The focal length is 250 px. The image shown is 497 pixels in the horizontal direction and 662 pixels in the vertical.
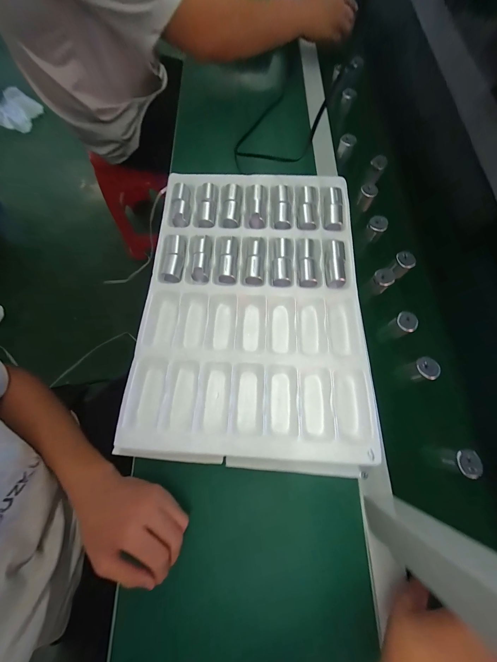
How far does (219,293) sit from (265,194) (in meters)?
0.200

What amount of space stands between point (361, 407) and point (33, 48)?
92.0 centimetres

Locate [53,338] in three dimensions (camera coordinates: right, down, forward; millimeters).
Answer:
(-992, 39, 1261)

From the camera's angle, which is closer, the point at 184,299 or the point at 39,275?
the point at 184,299

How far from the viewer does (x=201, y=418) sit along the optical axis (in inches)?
12.64

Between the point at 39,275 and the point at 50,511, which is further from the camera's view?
the point at 39,275

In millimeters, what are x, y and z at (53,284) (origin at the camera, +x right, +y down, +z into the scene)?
(-923, -220, 1175)

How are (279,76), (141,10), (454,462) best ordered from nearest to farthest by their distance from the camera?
(454,462) → (141,10) → (279,76)

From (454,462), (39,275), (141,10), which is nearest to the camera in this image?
(454,462)

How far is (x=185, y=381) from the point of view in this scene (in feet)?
1.107

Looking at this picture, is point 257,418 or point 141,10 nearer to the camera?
point 257,418

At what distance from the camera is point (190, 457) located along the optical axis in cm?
31.4

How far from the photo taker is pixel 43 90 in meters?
0.593

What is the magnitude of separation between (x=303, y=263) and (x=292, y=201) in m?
0.127

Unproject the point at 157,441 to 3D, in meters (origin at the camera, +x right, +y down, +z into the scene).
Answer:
(-0.110, 0.134, 0.302)

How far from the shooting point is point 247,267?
0.386m

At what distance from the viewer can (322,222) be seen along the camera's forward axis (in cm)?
41.8

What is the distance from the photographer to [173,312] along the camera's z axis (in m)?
0.384

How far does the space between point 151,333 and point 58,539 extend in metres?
0.300

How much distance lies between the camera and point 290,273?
1.293ft

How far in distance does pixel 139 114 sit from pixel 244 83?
0.287 m

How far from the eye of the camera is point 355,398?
1.064ft

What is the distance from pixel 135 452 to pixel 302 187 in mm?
481
